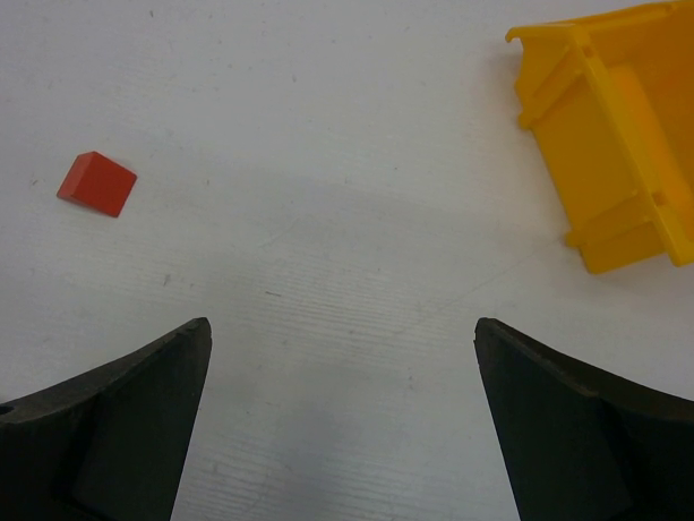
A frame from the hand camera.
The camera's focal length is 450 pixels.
Is it the spot at pixel (394, 349) or the spot at pixel (318, 22) that's closer to the camera?

the spot at pixel (394, 349)

Please determine how far apart the lone red block @ (97, 184) and the yellow bin @ (619, 134) are.

about 281 mm

What distance is there between the spot at pixel (636, 355) and the spot at pixel (301, 317)?

about 211 mm

Which one is farther, camera-wise: the spot at pixel (247, 74) or the yellow bin @ (619, 134)?

the spot at pixel (247, 74)

